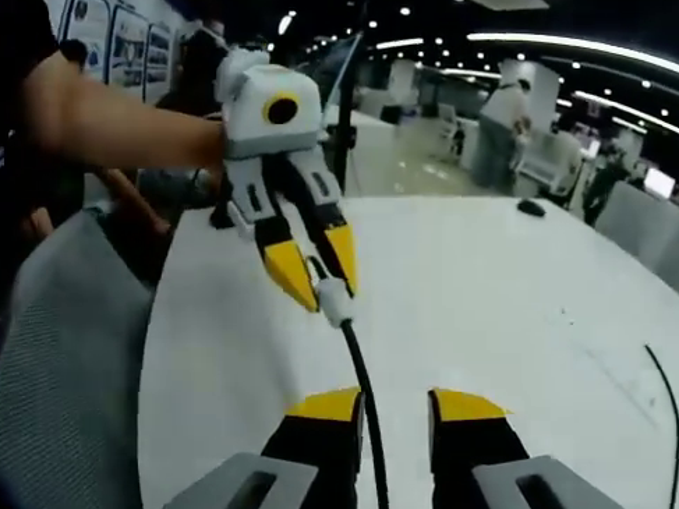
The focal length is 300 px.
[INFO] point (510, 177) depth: 3.421 m
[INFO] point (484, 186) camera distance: 3.719 m
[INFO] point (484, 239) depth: 0.602 m
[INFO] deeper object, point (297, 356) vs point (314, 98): Point (297, 356)
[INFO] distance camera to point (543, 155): 2.653 m
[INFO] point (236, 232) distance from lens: 0.536 m
